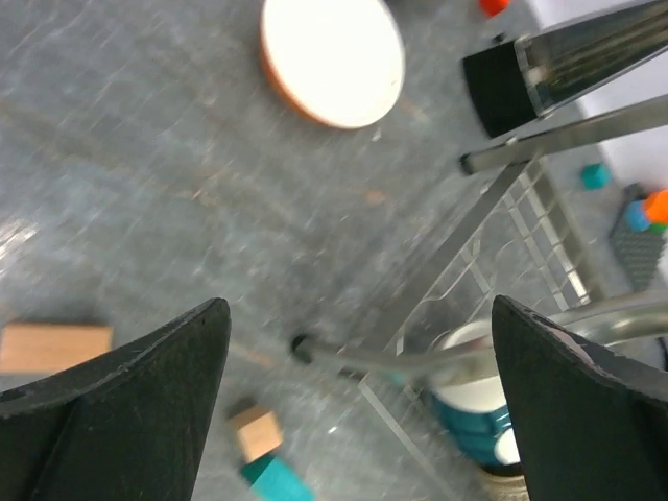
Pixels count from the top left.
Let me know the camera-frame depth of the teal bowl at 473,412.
About 29.9cm
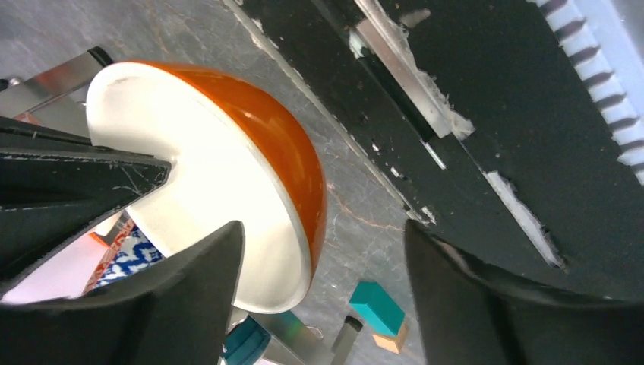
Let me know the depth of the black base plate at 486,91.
About 13.9cm
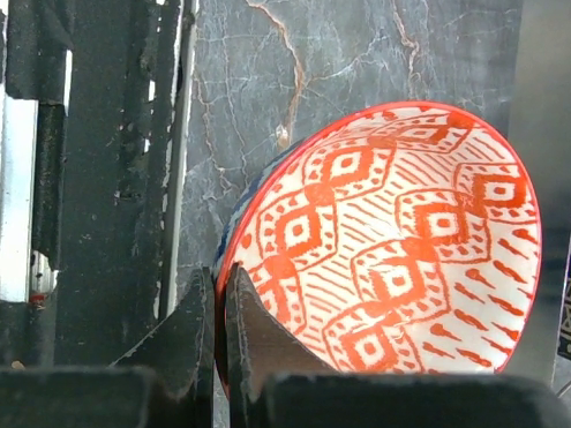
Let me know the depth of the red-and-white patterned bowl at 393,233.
About 18.1cm
